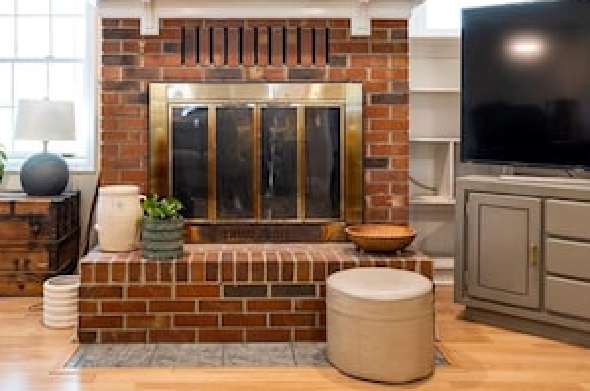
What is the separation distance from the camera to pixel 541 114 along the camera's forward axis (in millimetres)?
2894

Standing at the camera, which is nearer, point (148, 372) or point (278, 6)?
point (148, 372)

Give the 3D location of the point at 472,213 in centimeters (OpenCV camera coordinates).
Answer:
(89, 7, 302)

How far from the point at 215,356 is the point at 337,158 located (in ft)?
3.91

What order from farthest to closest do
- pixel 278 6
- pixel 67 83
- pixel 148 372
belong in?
pixel 67 83
pixel 278 6
pixel 148 372

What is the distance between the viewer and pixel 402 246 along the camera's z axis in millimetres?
2909

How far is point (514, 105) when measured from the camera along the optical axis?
296cm

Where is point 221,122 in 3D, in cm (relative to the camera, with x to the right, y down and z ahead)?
(-40, -40, 311)

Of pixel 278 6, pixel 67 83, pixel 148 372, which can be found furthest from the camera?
pixel 67 83

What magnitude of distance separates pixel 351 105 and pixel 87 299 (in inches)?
64.7

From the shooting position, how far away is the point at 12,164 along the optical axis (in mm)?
3830

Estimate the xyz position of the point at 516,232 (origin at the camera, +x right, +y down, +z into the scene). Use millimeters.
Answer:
(1063, 164, 2909)

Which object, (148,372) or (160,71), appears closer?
(148,372)

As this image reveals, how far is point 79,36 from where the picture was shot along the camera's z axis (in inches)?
149

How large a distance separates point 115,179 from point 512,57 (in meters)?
2.17

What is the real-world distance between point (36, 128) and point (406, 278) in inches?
89.6

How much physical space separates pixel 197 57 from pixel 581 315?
2.25 metres

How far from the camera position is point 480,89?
9.97ft

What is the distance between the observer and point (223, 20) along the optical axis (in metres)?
3.08

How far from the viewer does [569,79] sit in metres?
2.81

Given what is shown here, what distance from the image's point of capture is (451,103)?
3.81 metres

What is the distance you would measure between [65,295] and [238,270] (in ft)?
2.92

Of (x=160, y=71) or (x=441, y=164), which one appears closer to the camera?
(x=160, y=71)
